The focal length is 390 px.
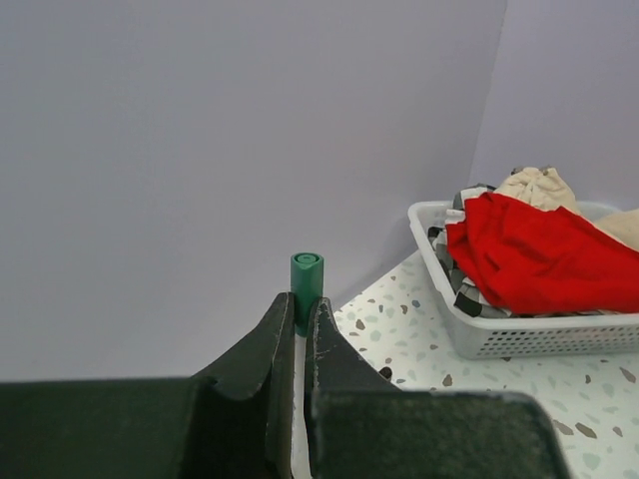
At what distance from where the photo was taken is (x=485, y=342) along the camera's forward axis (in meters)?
0.45

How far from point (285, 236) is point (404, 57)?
26.4 centimetres

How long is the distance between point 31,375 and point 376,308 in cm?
40.4

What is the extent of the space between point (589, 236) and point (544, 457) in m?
0.51

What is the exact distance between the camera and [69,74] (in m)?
0.24

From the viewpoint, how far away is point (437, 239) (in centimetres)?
53.2

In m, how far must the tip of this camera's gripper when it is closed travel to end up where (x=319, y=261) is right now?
0.02

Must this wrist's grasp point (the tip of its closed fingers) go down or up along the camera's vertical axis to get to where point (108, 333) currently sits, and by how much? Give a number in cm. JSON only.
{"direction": "down", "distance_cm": 5.2}

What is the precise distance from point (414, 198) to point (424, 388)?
1.003ft

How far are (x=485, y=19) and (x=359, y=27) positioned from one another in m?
0.29

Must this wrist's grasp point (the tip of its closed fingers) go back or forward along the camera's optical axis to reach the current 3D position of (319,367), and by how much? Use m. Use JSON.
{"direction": "back", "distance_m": 0.066}

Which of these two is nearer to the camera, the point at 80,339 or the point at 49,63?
the point at 49,63

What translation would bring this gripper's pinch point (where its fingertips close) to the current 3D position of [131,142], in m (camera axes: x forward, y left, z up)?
(0.130, 0.132, 0.097)

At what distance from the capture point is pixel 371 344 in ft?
1.68

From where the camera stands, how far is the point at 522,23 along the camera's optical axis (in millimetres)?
605

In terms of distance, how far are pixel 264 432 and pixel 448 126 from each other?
0.63m

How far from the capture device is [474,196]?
580 millimetres

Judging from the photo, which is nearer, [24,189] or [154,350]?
[24,189]

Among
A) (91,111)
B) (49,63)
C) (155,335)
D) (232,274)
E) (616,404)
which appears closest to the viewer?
(49,63)

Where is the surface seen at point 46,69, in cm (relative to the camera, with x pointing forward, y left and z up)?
(22.6, 16.5, 10.2)

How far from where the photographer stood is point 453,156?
68.2 cm

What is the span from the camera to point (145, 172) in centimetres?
29.4

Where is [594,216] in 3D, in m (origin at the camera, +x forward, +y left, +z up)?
(0.621, -0.433, 0.043)

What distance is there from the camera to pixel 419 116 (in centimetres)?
55.4

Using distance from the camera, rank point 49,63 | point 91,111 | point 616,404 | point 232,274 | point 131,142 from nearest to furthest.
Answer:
point 49,63 < point 91,111 < point 131,142 < point 232,274 < point 616,404

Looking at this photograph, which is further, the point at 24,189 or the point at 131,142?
the point at 131,142

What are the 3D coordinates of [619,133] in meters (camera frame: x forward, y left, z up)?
(0.578, -0.441, 0.165)
